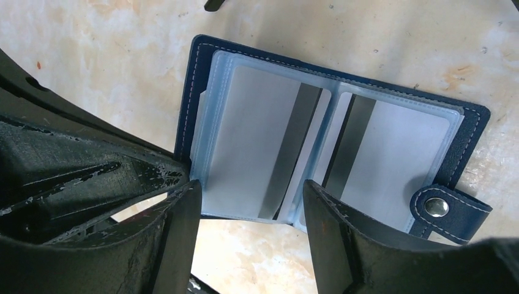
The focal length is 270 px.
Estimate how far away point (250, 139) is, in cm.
14.3
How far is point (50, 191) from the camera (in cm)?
11.5
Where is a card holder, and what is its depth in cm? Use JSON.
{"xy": [287, 122], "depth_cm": 14.2}
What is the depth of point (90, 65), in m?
0.241
